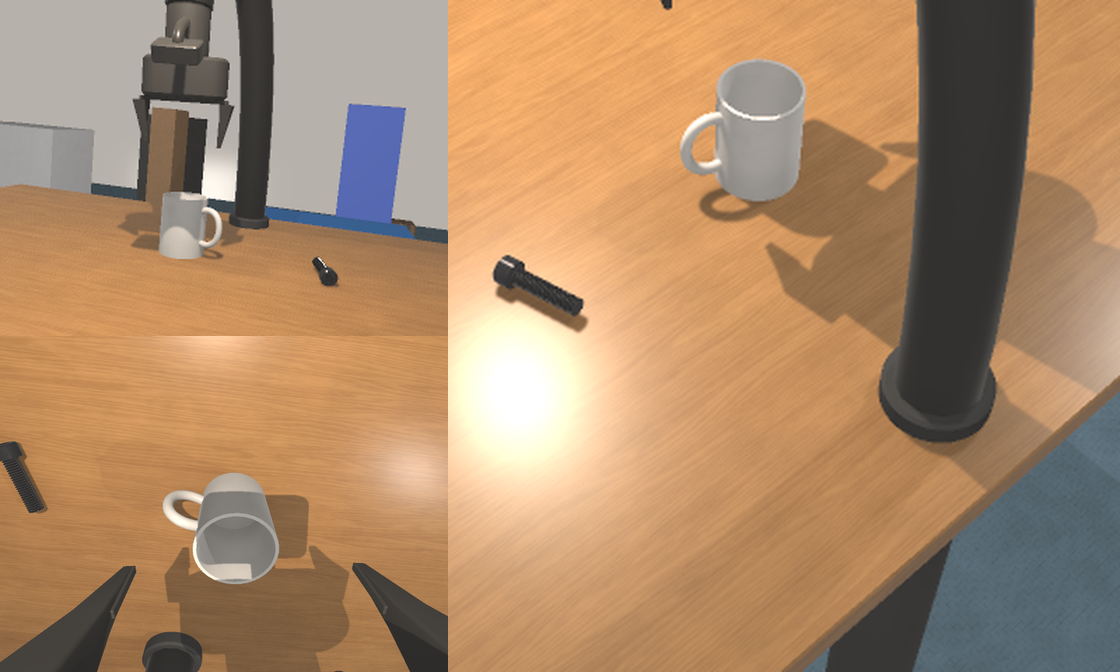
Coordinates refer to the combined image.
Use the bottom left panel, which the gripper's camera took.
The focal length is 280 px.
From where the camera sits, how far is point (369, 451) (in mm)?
295

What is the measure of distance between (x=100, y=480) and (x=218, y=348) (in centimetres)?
18.7

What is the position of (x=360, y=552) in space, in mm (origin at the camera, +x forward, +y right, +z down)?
(354, 176, 63)

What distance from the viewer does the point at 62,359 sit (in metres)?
0.259

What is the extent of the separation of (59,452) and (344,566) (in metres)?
0.370

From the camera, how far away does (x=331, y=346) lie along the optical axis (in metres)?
0.251

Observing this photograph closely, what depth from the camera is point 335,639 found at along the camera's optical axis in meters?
0.427

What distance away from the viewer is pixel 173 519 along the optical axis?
0.242m

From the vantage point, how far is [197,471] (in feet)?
1.008

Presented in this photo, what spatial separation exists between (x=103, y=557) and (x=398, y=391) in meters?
0.386

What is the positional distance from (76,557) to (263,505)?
259mm

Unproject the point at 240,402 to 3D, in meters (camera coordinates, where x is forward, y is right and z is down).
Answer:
(0.274, 0.016, -0.102)

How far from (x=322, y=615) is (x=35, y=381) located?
0.453 m

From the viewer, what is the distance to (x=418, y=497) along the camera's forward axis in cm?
31.9

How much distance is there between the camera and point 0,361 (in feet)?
0.854

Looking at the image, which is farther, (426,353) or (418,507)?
(418,507)

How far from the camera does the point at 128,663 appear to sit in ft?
1.492

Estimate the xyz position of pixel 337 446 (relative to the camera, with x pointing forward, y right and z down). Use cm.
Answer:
(29.3, 12.1, -6.2)

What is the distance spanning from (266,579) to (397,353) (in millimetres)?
291
